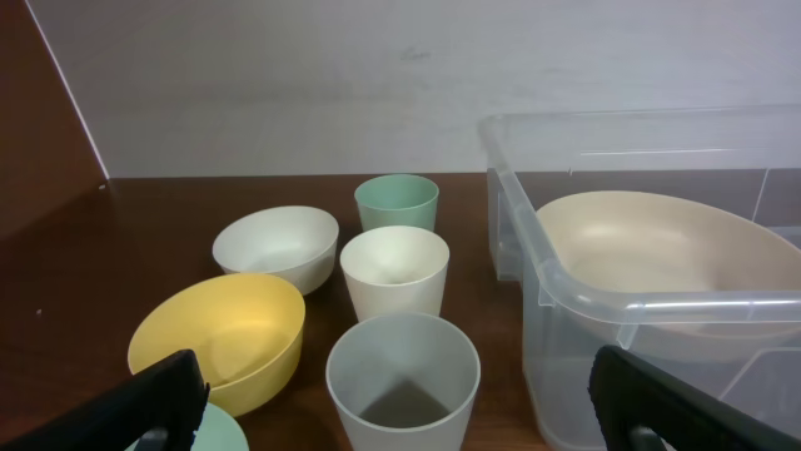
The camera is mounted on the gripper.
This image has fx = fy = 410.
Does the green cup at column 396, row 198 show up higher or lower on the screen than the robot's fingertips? higher
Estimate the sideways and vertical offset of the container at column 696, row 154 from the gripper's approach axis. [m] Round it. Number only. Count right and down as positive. [0.29, 0.04]
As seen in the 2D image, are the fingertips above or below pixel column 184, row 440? above
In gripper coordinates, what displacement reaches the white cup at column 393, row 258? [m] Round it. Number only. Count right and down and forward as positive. [-0.01, 0.10, 0.22]
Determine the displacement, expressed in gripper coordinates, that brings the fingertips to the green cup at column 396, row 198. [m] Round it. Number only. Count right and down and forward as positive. [-0.01, 0.08, 0.31]
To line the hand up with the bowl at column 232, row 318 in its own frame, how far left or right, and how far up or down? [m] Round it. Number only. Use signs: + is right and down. [-0.14, 0.15]
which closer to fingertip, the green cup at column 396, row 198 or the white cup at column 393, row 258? white cup
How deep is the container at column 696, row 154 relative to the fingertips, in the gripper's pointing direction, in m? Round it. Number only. 0.31
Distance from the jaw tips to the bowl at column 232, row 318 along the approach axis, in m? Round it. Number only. 0.20
